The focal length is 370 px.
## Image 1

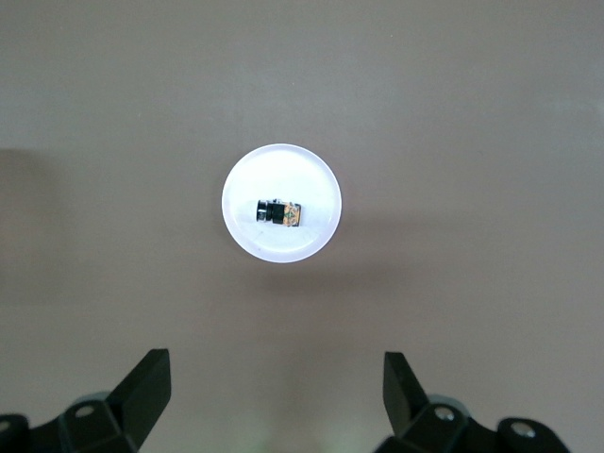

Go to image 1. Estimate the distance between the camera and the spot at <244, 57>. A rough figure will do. 55 cm.
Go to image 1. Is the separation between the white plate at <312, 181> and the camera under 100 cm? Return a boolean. True
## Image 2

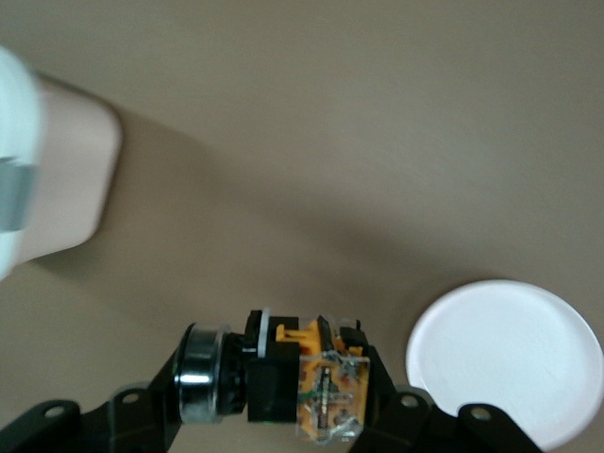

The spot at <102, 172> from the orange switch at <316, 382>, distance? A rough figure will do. 44 cm.
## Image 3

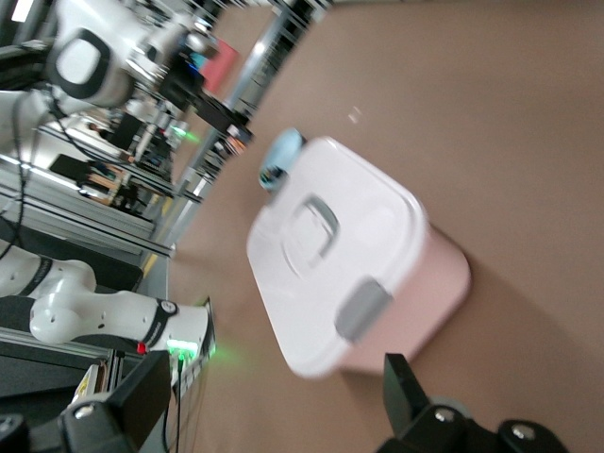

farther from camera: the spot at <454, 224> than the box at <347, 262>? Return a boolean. True
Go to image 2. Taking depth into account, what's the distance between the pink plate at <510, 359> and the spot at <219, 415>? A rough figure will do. 37 cm.
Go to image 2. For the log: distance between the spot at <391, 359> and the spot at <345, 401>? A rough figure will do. 32 cm.
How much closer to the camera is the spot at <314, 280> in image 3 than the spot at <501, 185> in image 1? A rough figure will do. 14 cm.
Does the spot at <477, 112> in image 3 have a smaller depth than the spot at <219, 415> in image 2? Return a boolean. False
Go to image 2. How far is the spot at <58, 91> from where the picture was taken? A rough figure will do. 38 cm.
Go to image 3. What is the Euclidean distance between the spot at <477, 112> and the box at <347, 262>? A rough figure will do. 35 cm.
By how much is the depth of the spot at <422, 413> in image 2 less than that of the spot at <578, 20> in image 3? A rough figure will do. 38 cm.
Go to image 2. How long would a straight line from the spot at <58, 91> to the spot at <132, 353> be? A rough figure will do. 34 cm.
